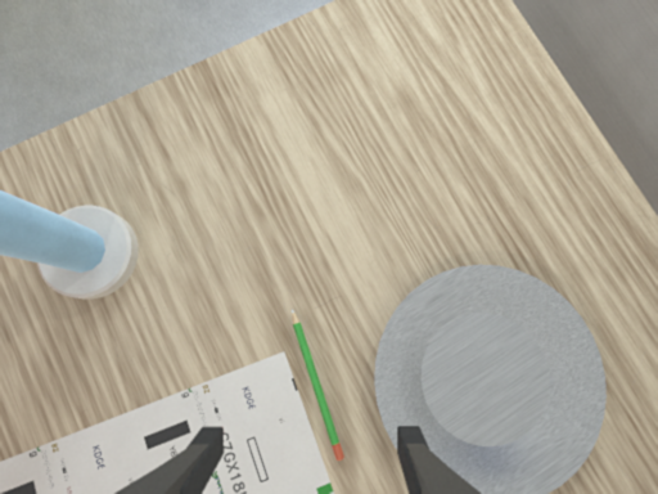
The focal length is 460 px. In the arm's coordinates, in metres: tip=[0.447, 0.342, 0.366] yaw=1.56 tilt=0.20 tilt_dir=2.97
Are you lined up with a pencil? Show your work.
Pencil: at (318, 389)
Going straight down, the gripper lands at: (319, 371)
Gap right in the image ~ -0.001 m
Gap up in the image ~ -0.015 m
Image right, in the arm's axes = (cos(yaw), sin(yaw)) = (cos(1.56), sin(1.56)) = (0.011, 1.000)
Image up, in the arm's axes = (-sin(yaw), cos(yaw)) = (-1.000, 0.011)
Move = gap right * image right + gap up * image up = -0.001 * (0.011, 1.000) + (-0.015) * (-1.000, 0.011) = (0.015, -0.001) m
Goal = tip + move = (0.447, 0.342) + (0.015, -0.001) = (0.462, 0.341) m
Length of the move = sqrt(0.015**2 + (-0.001)**2) = 0.015 m
Lined up (within 0.02 m)? 0.015 < 0.02, so yes
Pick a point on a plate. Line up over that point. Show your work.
Plate: at (494, 378)
Going straight down, the gripper lands at: (319, 371)
Gap right in the image ~ 0.165 m
Gap up in the image ~ -0.007 m
Image right, in the arm's axes = (cos(yaw), sin(yaw)) = (cos(1.56), sin(1.56)) = (0.011, 1.000)
Image up, in the arm's axes = (-sin(yaw), cos(yaw)) = (-1.000, 0.011)
Move = gap right * image right + gap up * image up = 0.165 * (0.011, 1.000) + (-0.007) * (-1.000, 0.011) = (0.009, 0.165) m
Goal = tip + move = (0.447, 0.342) + (0.009, 0.165) = (0.456, 0.507) m
Length of the move = sqrt(0.009**2 + 0.165**2) = 0.165 m
Lined up before the move (within 0.02 m)? 0.165 >= 0.02, so no
